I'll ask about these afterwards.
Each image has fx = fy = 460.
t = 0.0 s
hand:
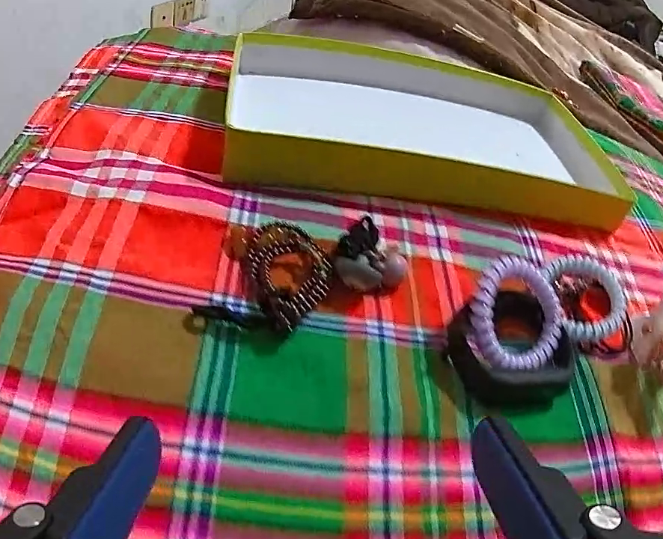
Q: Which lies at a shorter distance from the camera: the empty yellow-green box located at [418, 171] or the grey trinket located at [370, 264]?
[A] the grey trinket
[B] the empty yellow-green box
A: [A]
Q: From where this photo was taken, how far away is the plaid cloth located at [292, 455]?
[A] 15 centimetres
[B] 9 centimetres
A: [A]
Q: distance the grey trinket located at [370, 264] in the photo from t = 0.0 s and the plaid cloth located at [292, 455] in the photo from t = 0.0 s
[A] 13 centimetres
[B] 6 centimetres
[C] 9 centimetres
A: [C]
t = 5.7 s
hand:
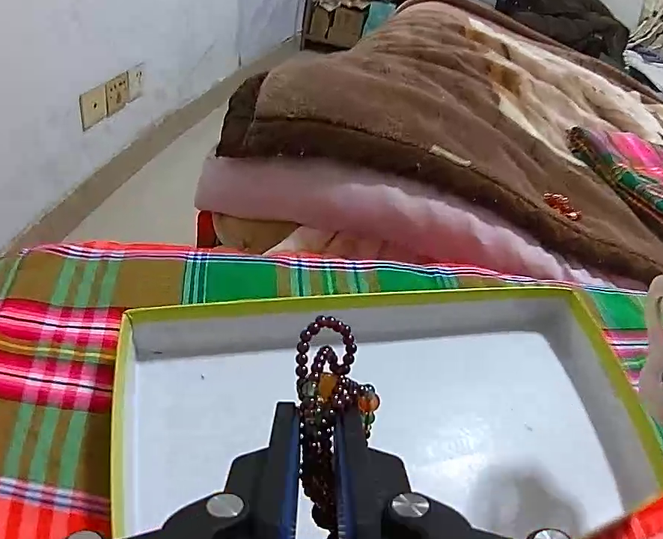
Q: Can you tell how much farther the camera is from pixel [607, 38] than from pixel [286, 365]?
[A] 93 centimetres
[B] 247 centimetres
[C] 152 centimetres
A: [C]
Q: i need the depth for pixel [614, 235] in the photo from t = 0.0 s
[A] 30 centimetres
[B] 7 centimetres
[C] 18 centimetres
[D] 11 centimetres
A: [A]
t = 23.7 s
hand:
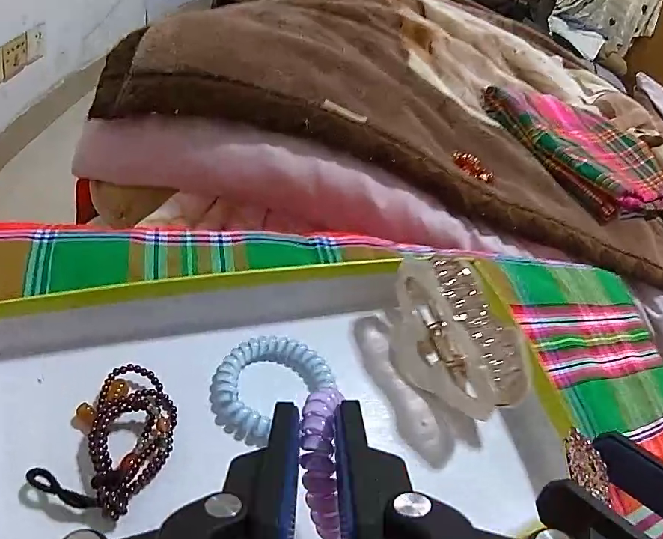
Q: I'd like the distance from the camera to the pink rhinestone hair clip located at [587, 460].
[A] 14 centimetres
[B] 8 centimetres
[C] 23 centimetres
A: [A]
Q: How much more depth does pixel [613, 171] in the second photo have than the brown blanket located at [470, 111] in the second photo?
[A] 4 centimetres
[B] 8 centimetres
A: [B]
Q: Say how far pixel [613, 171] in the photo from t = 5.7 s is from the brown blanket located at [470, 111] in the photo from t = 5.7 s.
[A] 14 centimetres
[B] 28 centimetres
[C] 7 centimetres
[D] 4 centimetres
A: [B]
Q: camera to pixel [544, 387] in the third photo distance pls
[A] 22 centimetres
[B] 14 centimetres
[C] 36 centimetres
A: [A]
